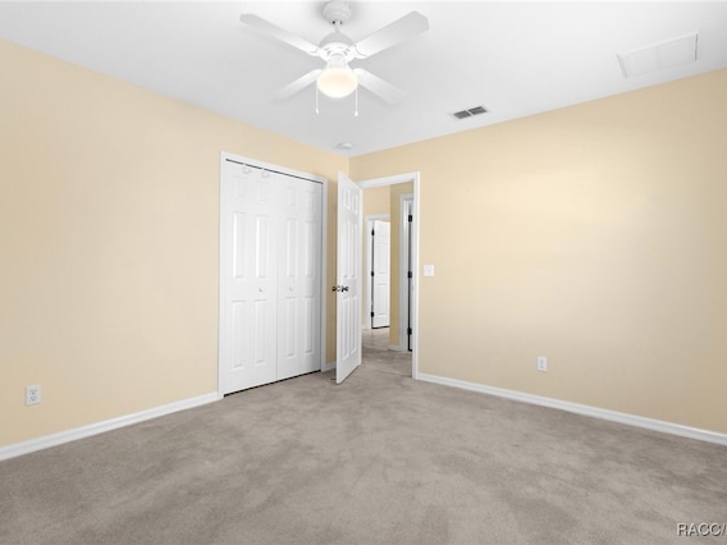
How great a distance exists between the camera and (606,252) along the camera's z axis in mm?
3171

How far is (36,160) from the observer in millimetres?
2544

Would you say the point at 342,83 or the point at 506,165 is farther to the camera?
the point at 506,165

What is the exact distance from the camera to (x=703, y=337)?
2770 mm

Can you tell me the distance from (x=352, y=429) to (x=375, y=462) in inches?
20.5

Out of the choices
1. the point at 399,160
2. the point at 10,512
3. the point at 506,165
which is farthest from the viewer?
the point at 399,160

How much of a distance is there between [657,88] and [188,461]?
4.05 m

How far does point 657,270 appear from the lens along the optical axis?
9.65ft

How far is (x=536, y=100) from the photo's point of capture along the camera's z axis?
3.25 meters

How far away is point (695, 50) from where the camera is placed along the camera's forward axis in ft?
8.16

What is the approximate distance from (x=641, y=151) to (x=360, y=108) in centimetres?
219

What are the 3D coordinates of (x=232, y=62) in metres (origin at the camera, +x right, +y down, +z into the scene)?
(-0.87, -1.40, 2.68)

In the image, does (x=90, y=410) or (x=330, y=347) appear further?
(x=330, y=347)

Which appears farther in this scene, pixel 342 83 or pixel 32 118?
pixel 32 118

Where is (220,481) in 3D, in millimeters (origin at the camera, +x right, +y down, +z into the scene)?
(-760, 1114, 2146)

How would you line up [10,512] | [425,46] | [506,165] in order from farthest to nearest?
[506,165]
[425,46]
[10,512]

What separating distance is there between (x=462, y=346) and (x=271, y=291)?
1.98 meters

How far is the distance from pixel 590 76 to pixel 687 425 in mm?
2533

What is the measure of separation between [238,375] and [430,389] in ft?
5.99

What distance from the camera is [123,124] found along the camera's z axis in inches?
117

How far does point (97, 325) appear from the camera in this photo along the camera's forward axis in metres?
2.82

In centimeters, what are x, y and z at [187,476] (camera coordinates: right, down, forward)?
(-96, 111, 220)

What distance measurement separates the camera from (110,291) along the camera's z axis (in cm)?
288
